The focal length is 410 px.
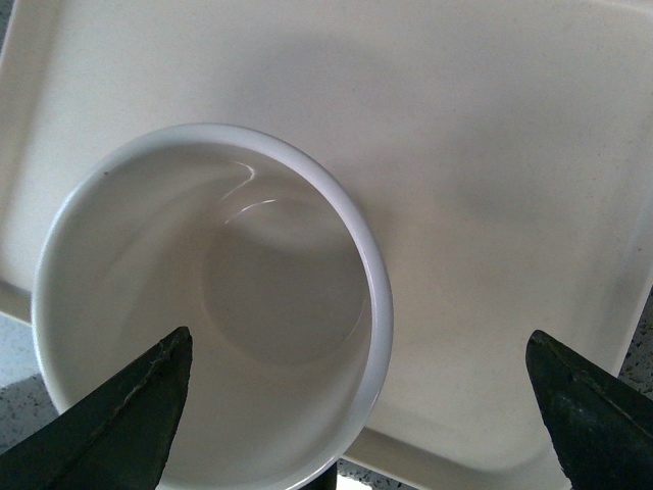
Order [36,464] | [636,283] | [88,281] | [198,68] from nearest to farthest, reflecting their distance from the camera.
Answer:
[36,464] < [88,281] < [636,283] < [198,68]

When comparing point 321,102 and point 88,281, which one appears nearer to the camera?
point 88,281

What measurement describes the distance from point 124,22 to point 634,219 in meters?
0.24

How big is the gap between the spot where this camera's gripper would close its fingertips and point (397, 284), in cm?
7.9

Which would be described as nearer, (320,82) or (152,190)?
(152,190)

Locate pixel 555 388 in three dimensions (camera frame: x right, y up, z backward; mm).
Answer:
(50, -30, -88)

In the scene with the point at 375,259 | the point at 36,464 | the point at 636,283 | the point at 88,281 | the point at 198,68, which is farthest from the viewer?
the point at 198,68

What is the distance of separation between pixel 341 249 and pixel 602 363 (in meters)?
0.12

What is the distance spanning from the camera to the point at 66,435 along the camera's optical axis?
0.210 ft

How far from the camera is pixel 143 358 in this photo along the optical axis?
8.4cm

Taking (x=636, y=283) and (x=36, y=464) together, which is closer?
(x=36, y=464)

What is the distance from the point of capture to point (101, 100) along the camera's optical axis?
196 millimetres

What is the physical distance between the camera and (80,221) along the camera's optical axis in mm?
108

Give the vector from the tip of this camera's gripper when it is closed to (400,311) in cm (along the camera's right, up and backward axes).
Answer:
(2.4, -0.4, -7.5)

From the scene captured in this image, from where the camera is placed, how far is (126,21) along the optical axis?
194mm

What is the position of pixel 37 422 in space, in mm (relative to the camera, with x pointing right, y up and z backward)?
(-146, -87, -203)

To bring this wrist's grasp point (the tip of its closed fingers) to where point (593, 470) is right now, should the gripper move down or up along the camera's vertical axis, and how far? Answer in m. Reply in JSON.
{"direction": "down", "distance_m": 0.020}

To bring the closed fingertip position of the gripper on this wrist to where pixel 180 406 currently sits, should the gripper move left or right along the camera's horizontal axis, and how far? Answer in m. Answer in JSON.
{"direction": "left", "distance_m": 0.041}

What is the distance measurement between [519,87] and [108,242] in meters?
0.17

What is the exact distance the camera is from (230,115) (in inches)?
7.32

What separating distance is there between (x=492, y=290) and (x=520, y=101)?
3.14 inches

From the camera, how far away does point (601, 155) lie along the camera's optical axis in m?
0.16

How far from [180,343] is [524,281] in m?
0.14

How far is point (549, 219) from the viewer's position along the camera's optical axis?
0.17 meters

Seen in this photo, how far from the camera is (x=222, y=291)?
185 millimetres

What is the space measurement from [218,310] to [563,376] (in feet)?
0.46

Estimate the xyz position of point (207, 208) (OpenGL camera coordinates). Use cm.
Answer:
(-4.9, 1.7, -16.7)
